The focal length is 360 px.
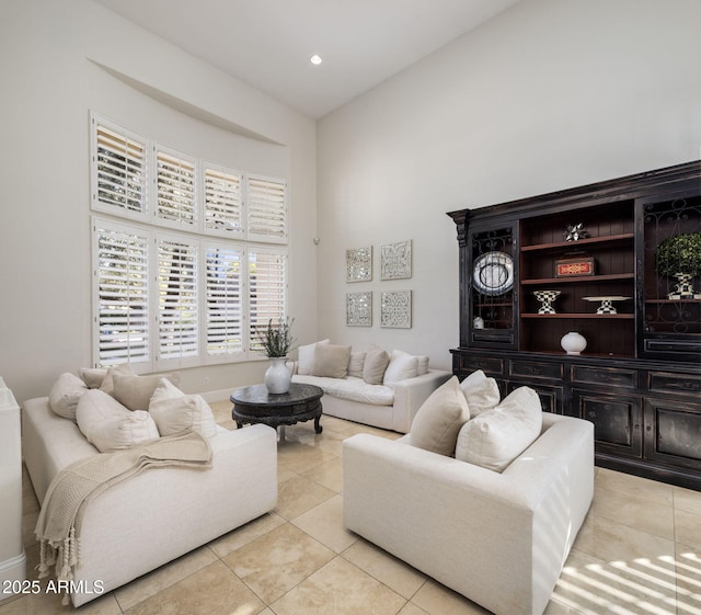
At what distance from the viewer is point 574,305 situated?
3.69 m

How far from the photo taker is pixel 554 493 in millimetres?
1621

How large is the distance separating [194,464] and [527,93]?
475 cm

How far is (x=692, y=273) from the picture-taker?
112 inches

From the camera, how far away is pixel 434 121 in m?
4.89

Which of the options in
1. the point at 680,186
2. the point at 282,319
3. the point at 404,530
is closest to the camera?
the point at 404,530

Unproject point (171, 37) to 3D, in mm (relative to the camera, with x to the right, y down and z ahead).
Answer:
(-2262, -3403, 4609)

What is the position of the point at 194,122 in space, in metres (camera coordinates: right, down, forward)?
(-2.23, -2.64, 5.21)

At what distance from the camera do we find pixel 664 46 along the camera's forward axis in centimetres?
325

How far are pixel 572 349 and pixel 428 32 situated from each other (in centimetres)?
413

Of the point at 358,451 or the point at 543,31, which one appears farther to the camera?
the point at 543,31

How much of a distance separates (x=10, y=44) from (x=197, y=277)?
2899 mm

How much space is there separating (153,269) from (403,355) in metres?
3.38

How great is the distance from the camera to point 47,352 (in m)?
3.72

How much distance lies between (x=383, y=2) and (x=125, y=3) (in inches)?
114

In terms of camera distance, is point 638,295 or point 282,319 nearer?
point 638,295

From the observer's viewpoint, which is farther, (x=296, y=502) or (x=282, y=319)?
(x=282, y=319)

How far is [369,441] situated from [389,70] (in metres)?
5.26

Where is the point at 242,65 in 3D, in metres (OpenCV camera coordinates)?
(-1.52, -3.41, 5.14)

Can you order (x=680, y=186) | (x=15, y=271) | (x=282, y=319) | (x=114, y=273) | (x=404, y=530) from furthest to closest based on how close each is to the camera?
(x=282, y=319) > (x=114, y=273) > (x=15, y=271) > (x=680, y=186) > (x=404, y=530)

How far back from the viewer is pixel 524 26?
4070 millimetres

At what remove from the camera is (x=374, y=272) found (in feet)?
18.3

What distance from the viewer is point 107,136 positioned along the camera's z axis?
4.27 m
